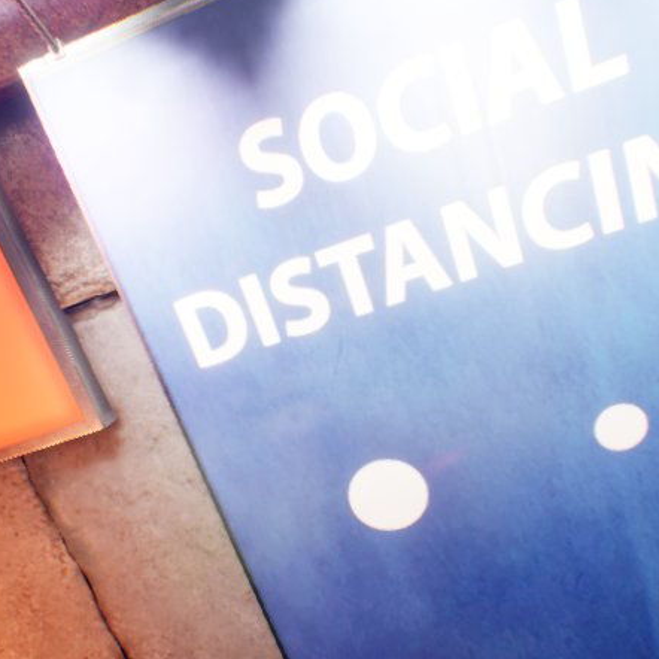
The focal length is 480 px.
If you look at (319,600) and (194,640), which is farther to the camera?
(194,640)

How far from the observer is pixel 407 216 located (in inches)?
72.1

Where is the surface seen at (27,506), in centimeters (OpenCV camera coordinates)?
(-195, 115, 303)

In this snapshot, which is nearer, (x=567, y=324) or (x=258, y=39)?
(x=258, y=39)

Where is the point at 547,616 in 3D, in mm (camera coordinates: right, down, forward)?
(1010, 1331, 2162)

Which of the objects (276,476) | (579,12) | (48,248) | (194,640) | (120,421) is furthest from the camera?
(194,640)

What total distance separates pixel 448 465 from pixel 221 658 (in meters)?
2.36

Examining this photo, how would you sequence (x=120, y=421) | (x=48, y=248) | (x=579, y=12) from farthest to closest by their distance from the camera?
(x=120, y=421), (x=48, y=248), (x=579, y=12)

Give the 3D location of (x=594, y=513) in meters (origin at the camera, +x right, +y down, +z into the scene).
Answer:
(1.14, 0.80, 2.04)

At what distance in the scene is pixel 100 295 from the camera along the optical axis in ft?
8.70

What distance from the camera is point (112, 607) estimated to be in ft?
10.3

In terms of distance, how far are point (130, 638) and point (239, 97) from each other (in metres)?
3.45

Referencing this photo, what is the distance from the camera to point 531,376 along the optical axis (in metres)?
1.93

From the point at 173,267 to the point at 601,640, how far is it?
101 inches

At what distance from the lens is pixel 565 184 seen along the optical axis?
177 centimetres

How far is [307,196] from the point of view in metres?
1.84

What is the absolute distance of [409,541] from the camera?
2126 mm

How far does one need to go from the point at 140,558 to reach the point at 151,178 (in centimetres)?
244

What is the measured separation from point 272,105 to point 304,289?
0.69m

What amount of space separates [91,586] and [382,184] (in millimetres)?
3180

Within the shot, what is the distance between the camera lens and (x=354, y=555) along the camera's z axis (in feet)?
7.09

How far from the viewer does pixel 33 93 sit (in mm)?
1848

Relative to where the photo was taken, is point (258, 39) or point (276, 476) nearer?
point (258, 39)
